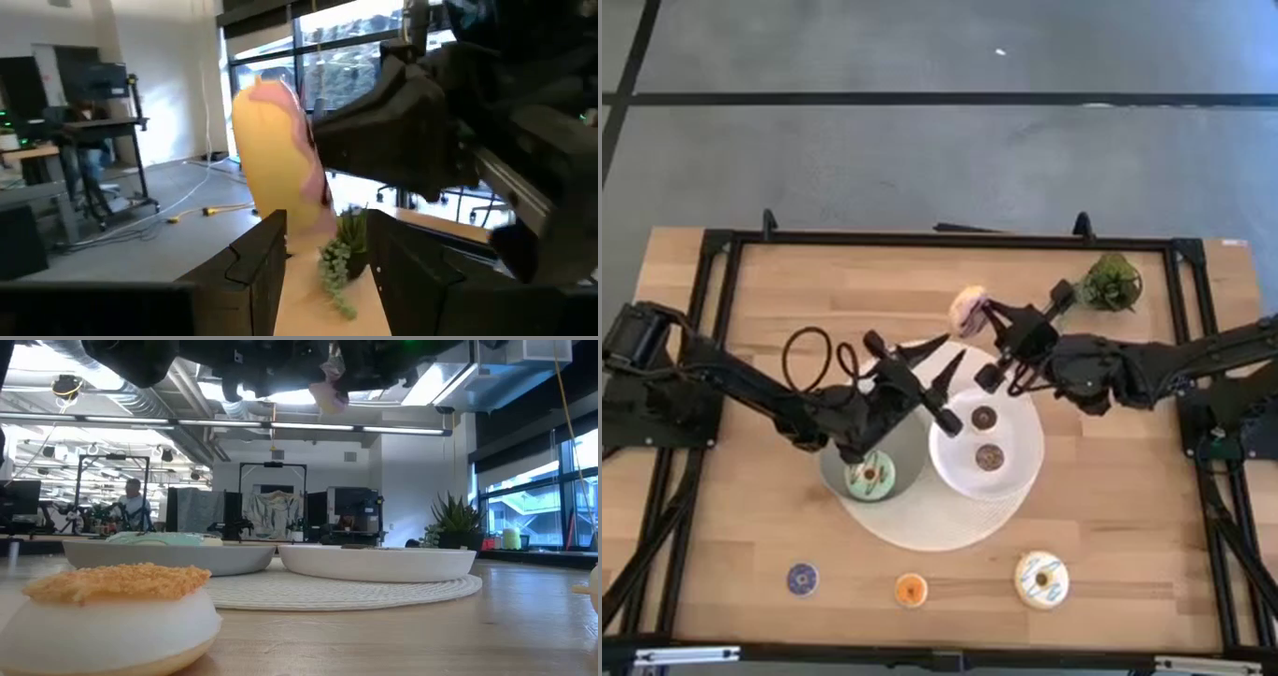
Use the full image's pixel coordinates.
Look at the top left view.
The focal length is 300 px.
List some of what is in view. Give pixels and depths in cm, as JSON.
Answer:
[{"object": "pink donut", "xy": [275, 158], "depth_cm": 11.8}]

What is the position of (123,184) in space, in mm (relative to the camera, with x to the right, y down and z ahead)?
(-2035, 146, 3436)

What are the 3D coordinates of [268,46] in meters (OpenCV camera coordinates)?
(-0.500, -1.891, 4.545)

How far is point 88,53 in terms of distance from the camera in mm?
3990

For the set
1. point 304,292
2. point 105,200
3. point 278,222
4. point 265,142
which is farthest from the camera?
point 105,200

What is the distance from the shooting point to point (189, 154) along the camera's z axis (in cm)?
500.1

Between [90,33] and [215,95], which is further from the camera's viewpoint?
[215,95]

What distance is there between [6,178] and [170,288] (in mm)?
3946

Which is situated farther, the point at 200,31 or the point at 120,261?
the point at 200,31

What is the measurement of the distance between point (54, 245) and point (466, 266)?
295.6 cm

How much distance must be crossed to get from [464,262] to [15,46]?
16.612 feet

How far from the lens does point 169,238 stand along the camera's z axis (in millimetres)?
2573

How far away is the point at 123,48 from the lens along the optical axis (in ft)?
13.615

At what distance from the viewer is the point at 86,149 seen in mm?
2706

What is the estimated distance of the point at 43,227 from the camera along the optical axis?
232.5cm

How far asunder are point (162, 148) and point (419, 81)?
515.1 cm

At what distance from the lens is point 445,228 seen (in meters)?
0.613

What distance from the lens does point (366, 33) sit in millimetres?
3704
